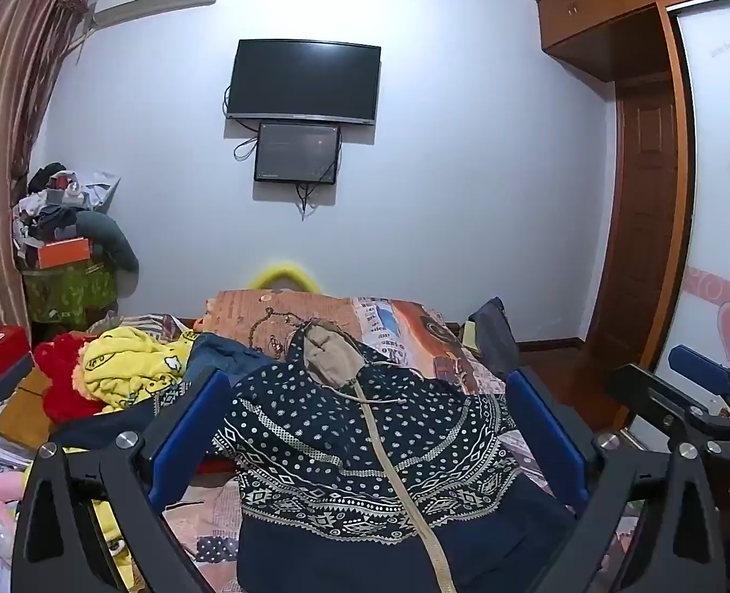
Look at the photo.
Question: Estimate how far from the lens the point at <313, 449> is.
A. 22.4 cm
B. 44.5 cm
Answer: B

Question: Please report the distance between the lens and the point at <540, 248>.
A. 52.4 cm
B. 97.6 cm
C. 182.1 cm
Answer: C

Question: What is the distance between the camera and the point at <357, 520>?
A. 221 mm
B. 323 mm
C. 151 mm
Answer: B

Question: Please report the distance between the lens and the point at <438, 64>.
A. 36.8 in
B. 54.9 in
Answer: B

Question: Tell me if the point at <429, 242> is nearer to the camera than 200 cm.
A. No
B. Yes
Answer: B

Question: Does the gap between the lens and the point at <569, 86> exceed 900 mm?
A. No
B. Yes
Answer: B

